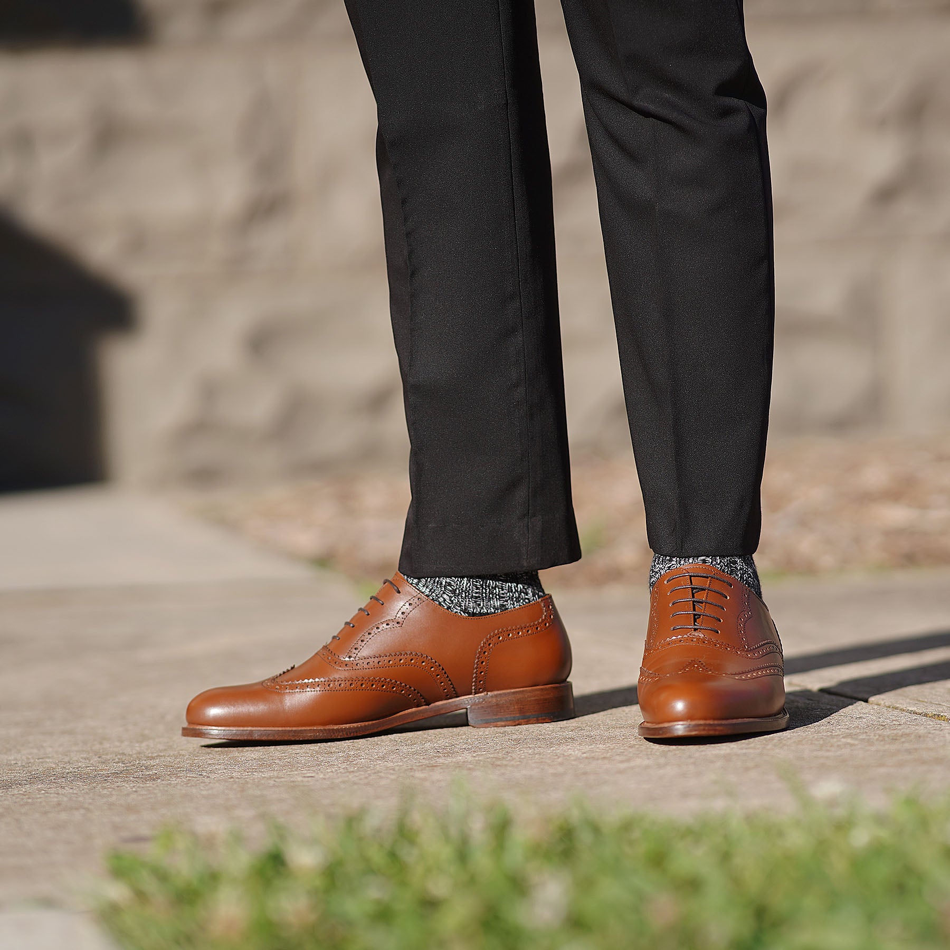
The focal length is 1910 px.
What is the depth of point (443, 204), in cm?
140.3
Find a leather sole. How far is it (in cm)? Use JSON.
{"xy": [475, 706], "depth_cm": 142.8}
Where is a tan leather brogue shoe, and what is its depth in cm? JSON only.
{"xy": [404, 675], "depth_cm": 141.4}
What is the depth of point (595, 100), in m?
1.389
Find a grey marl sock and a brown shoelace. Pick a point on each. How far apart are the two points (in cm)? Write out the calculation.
Grey marl sock: pixel (481, 592), depth ~ 144.3 cm
Brown shoelace: pixel (698, 600), depth ~ 135.6 cm
Difference in the image plane ~ 15.4 cm
Depth difference = 144.3 - 135.6 = 8.7 cm
Total distance = sqrt(difference in the image plane**2 + depth difference**2) = sqrt(15.4**2 + 8.7**2) = 17.7 cm
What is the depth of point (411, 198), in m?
1.410
